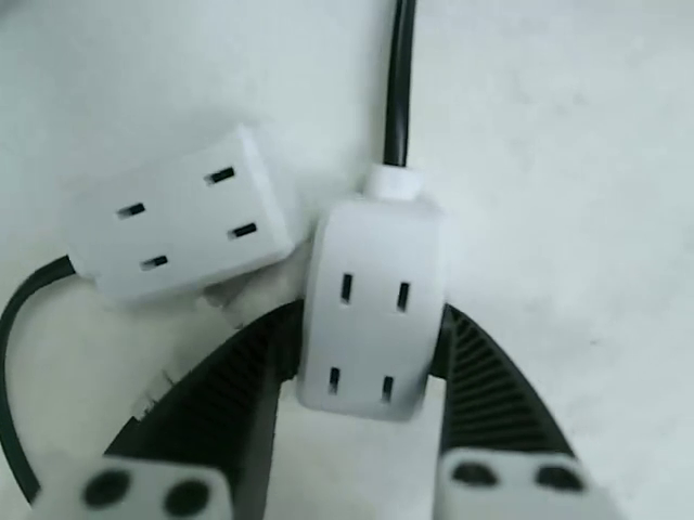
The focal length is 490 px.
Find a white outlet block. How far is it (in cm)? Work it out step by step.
Position in the image: (374, 272)
Opposite edges: (359, 416), (392, 167)
Size in the image = √((392 − 359)² + (416 − 167)²) = 251 px
True size ≈ 6.0 cm
Distance = focal length × true size ÷ size in the image = 490 × 6.0 ÷ 251 = 11.7 cm
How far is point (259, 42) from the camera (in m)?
0.117
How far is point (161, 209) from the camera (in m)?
0.110
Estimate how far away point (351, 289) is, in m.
0.113
